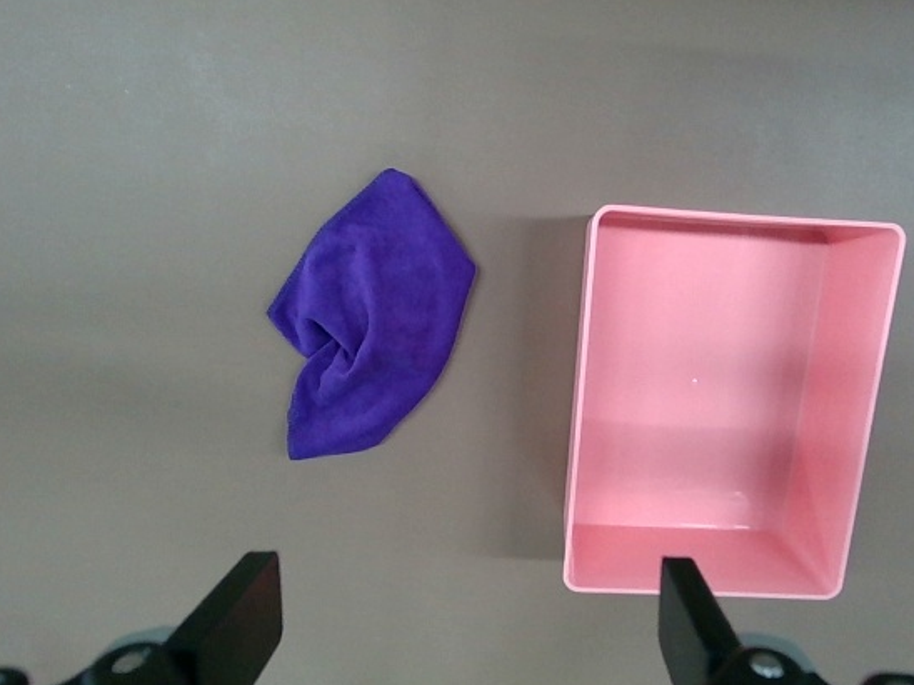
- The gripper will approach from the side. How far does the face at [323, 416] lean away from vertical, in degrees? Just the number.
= 82
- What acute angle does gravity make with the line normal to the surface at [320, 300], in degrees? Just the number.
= 18
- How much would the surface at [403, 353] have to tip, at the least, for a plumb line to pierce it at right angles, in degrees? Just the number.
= 17
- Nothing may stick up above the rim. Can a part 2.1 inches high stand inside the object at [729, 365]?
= Yes.
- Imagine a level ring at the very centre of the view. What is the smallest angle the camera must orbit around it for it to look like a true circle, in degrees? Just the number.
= 13
